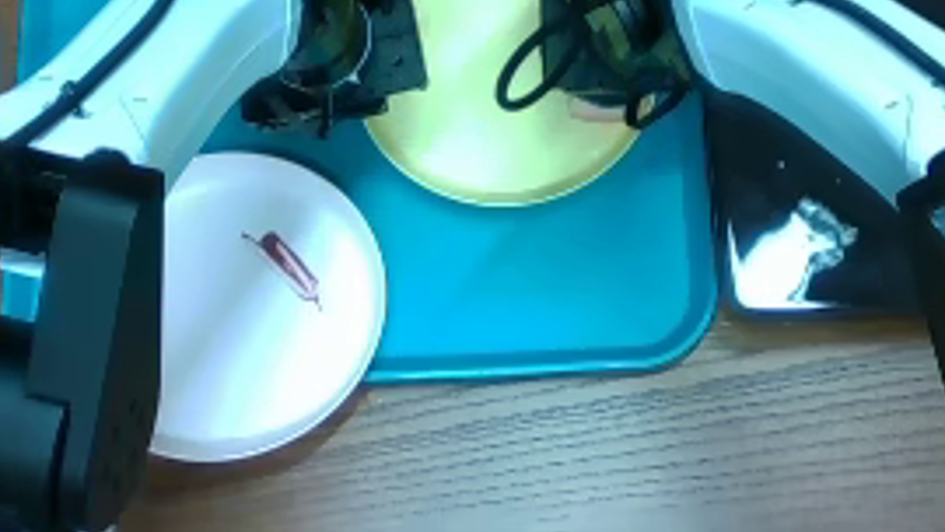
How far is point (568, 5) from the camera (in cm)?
86.6
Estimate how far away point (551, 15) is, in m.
0.865
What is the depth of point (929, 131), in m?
0.538
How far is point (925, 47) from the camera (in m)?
0.574
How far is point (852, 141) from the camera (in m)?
0.594
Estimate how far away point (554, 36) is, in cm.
86.4
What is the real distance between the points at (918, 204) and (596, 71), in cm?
36.8
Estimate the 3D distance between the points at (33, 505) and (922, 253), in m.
0.297
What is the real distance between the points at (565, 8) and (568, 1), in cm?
0.4
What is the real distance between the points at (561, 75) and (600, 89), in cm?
2.2
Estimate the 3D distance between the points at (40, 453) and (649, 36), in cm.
32.3
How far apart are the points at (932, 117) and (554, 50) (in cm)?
34.2
